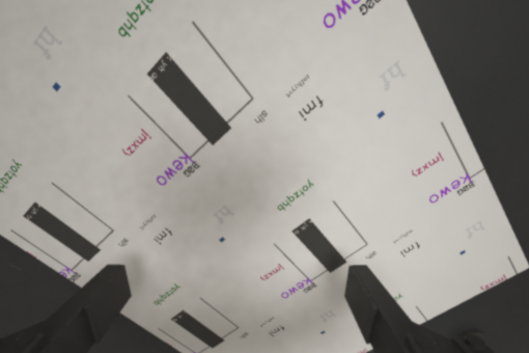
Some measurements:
Q1. In your own frame, how far and which ways do you need to move to touch the sheet of paper at (224, 135), in m? Reply in plain English.
A1. The fingertips need to go 0.01 metres left, 0.06 metres up and 0.02 metres forward.

Q2. Along the approach direction, how far must the gripper still advance to reach point (248, 118), in m? Reply in plain English.
A2. Estimated 0.02 metres.

Q3. Estimate how far point (340, 45) sits to the left or right of the gripper tips. Use m. Reply in plain English.
A3. Maybe 0.04 metres right.

Q4. how far left right up down to get on point (248, 118)
Use m. Reply in plain English.
A4. 0.01 metres right and 0.07 metres up, roughly.

Q5. Which direction, up or down in its own view, must the hand go to point right at point (340, 45)? Reply in plain English.
A5. In the picture, up.

Q6. Still short of point (340, 45) after the jaws advance 0.01 metres straight ahead?
A6. yes

